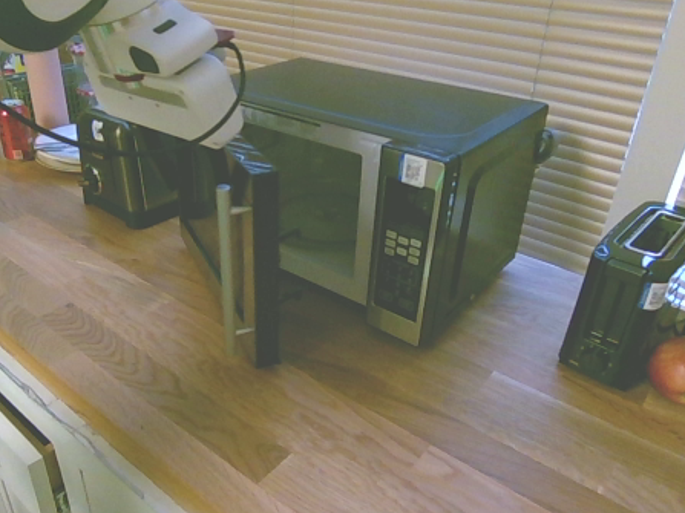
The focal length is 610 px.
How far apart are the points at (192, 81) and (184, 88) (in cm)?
0.8
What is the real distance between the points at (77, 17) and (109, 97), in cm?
19.1
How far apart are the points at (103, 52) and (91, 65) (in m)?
0.10
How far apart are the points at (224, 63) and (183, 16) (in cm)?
5.3
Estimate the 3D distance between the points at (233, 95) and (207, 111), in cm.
3.2
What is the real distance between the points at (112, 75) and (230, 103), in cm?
14.8
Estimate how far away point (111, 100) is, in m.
0.64
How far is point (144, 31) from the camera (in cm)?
51.3
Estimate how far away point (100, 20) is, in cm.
51.6
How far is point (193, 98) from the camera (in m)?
0.52
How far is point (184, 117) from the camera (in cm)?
55.9
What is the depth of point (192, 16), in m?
0.53
